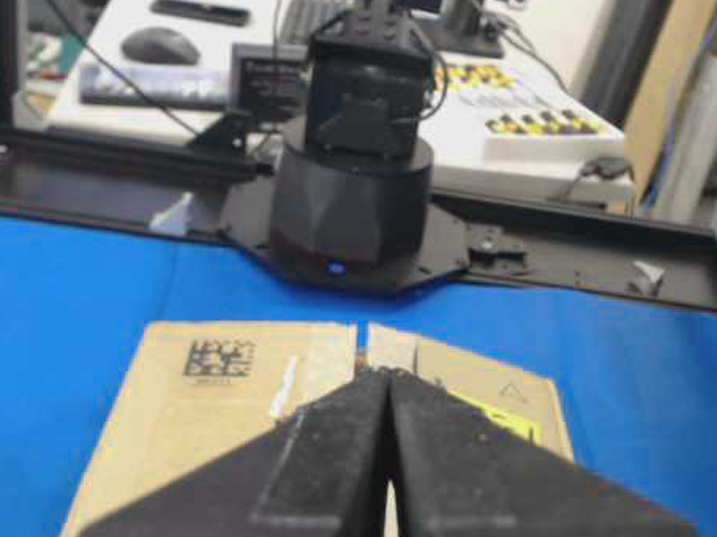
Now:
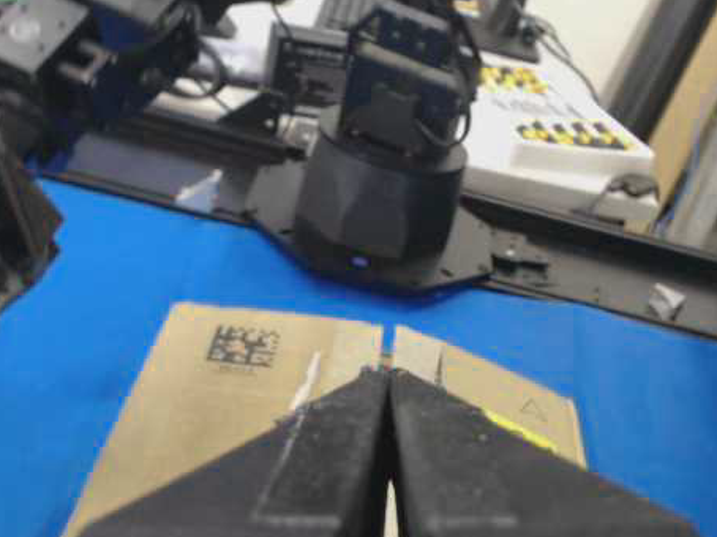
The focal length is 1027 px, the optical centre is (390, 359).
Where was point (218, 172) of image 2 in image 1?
[189, 195]
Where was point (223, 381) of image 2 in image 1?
[201, 394]
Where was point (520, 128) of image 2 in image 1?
[489, 123]
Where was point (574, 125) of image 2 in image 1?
[542, 115]
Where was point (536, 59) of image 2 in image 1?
[499, 54]
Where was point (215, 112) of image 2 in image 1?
[183, 138]
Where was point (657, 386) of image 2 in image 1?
[643, 361]
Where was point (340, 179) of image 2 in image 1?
[308, 188]
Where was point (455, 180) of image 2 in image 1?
[423, 178]
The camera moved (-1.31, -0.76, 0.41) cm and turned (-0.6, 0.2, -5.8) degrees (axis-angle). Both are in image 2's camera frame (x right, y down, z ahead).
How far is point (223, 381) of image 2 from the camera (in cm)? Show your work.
Same point in image 1: (201, 394)
Lens distortion: small
Without the rotation = (201, 394) rotated by (0.6, -0.2, 5.8) degrees = (195, 364)
Disparity in x = 195 − 223 = -28 px
Pixels from centre = 195 − 390 = -195 px
Depth = (focal length × move right − pixels from centre × move ahead) / disparity = (1027 × (-1.31) − (-195) × 0.41) / (-28) = (-1345.37 − (-79.95)) / (-28) = -1265.42 / (-28) = 45.2 cm
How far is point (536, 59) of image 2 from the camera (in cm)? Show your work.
Same point in image 1: (499, 54)
Lens distortion: small
Without the rotation = (499, 54) rotated by (0.6, -0.2, 5.8) degrees = (527, 55)
Disparity in x = 527 − 536 = -9 px, too small to triangulate
Depth ≈ 157.0 cm
